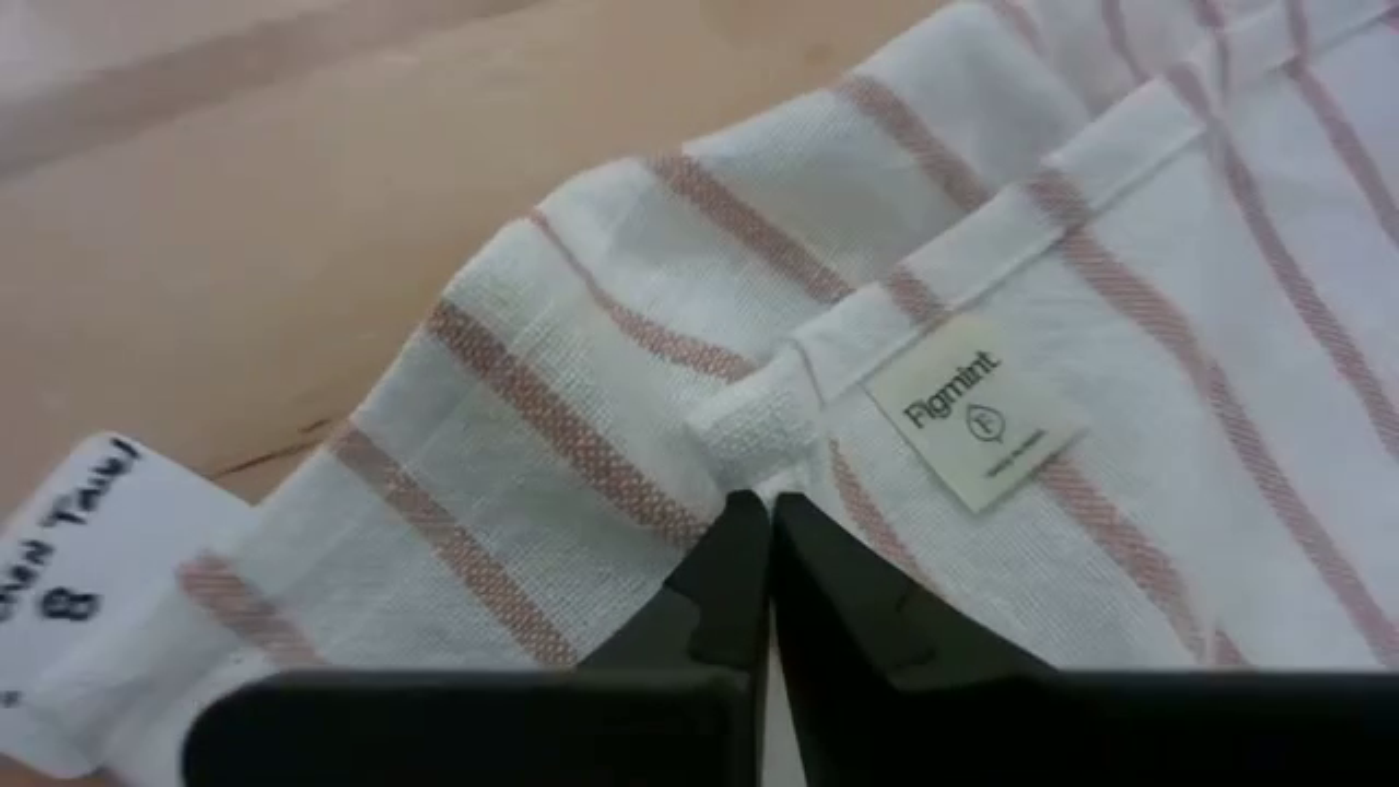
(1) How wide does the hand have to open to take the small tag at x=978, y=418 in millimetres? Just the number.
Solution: 34
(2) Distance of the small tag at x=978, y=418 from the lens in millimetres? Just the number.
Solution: 143
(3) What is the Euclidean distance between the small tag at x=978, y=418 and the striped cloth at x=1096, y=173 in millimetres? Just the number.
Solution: 65
